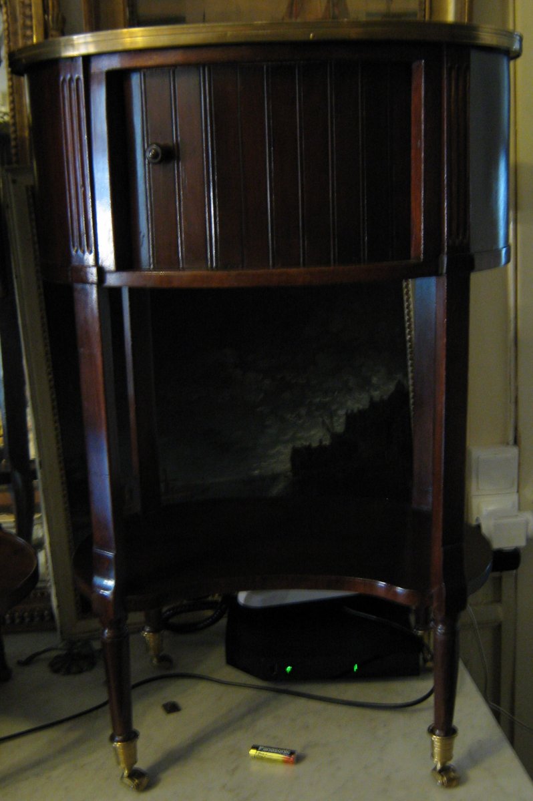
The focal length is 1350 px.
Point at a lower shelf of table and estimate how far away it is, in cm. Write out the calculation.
Position in the image: (280, 551)
Edges: (75, 557), (488, 548)
Apparent span = √((488 − 75)² + (557 − 548)²) = 413 px
True span ≈ 43.9 cm
Depth = focal length × true span / apparent span = 1350 × 43.9 / 413 = 143.5 cm
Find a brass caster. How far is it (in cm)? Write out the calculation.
Position in the image: (443, 758)
Edges: (431, 726), (447, 786)
Apparent span = √((447 − 431)² + (786 − 726)²) = 62 px
True span ≈ 6.2 cm
Depth = focal length × true span / apparent span = 1350 × 6.2 / 62 = 135.0 cm
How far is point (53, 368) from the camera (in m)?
1.52
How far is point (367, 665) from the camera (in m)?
1.50
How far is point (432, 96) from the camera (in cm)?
121.5
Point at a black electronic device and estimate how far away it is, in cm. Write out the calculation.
Position in the image: (324, 639)
Edges: (226, 639), (421, 642)
Apparent span = √((421 − 226)² + (642 − 639)²) = 195 px
True span ≈ 21.8 cm
Depth = focal length × true span / apparent span = 1350 × 21.8 / 195 = 150.9 cm
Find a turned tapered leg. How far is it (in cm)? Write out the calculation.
Position in the image: (121, 702)
Edges: (113, 622), (133, 789)
Apparent span = √((133 − 113)² + (789 − 622)²) = 168 px
True span ≈ 16.5 cm
Depth = focal length × true span / apparent span = 1350 × 16.5 / 168 = 132.6 cm
